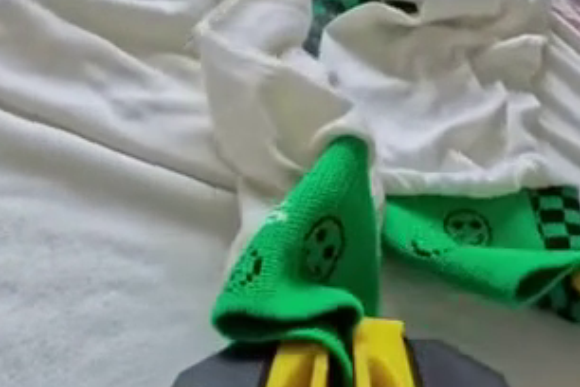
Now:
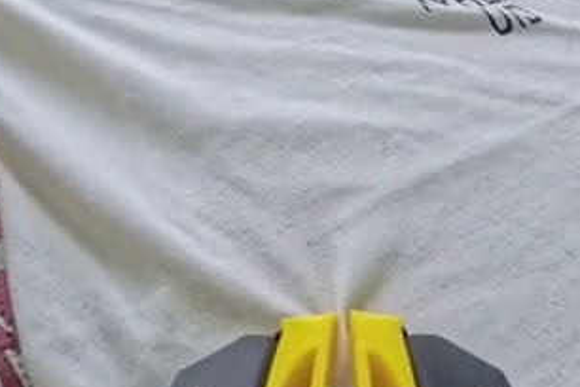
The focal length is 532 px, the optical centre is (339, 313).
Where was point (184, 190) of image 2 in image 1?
out of view
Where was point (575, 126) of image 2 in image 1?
out of view
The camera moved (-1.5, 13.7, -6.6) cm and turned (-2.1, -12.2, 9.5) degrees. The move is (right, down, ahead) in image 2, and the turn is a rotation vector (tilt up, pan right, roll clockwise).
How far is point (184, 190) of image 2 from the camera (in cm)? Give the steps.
Same point in image 1: out of view, so can't triangulate
Estimated depth ≈ 25.0 cm
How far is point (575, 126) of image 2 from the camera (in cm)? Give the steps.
Same point in image 1: out of view, so can't triangulate
Estimated depth ≈ 28.1 cm
